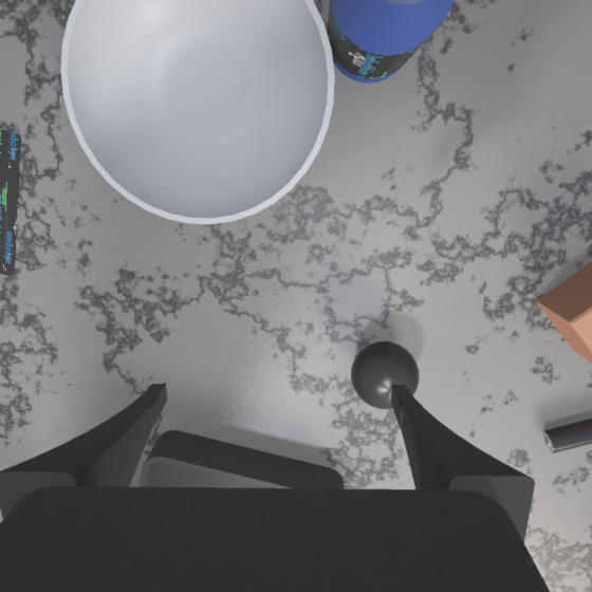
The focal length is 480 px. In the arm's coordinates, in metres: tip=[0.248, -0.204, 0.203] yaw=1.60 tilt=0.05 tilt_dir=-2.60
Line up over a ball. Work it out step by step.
Ball: pixel (383, 372)
Going straight down, the gripper lands at: (294, 297)
Error right in the picture ≈ 0.050 m
Error up in the picture ≈ -0.032 m
Picture right, in the arm's axes = (cos(yaw), sin(yaw)) = (cos(1.60), sin(1.60)) = (-0.029, 1.000)
Picture up, in the arm's axes = (-sin(yaw), cos(yaw)) = (-1.000, -0.029)
Move = error right · picture right + error up · picture up = 0.050 · (-0.029, 1.000) + (-0.032) · (-1.000, -0.029) = (0.031, 0.051) m
Target = tip + move = (0.248, -0.204) + (0.031, 0.051) = (0.279, -0.153) m
Length of the move = √(0.031² + 0.051²) = 0.060 m
Lined up already (within 0.02 m)? 0.060 ≥ 0.02, so no
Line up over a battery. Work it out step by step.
Battery: pixel (569, 436)
Going straight down, the gripper lands at: (294, 297)
Error right in the picture ≈ 0.172 m
Error up in the picture ≈ -0.086 m
Picture right, in the arm's axes = (cos(yaw), sin(yaw)) = (cos(1.60), sin(1.60)) = (-0.029, 1.000)
Picture up, in the arm's axes = (-sin(yaw), cos(yaw)) = (-1.000, -0.029)
Move = error right · picture right + error up · picture up = 0.172 · (-0.029, 1.000) + (-0.086) · (-1.000, -0.029) = (0.081, 0.174) m
Target = tip + move = (0.248, -0.204) + (0.081, 0.174) = (0.329, -0.030) m
Length of the move = √(0.081² + 0.174²) = 0.192 m
Lined up already (within 0.02 m)? 0.192 ≥ 0.02, so no
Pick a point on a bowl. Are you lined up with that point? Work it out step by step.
Bowl: pixel (199, 99)
Going straight down, the gripper lands at: (294, 297)
Error right in the picture ≈ -0.051 m
Error up in the picture ≈ 0.113 m
Picture right, in the arm's axes = (cos(yaw), sin(yaw)) = (cos(1.60), sin(1.60)) = (-0.029, 1.000)
Picture up, in the arm's axes = (-sin(yaw), cos(yaw)) = (-1.000, -0.029)
Move = error right · picture right + error up · picture up = -0.051 · (-0.029, 1.000) + 0.113 · (-1.000, -0.029) = (-0.112, -0.054) m
Target = tip + move = (0.248, -0.204) + (-0.112, -0.054) = (0.136, -0.258) m
Length of the move = √((-0.112)² + (-0.054)²) = 0.124 m
Lined up (within 0.02 m)? 0.124 ≥ 0.02, so no
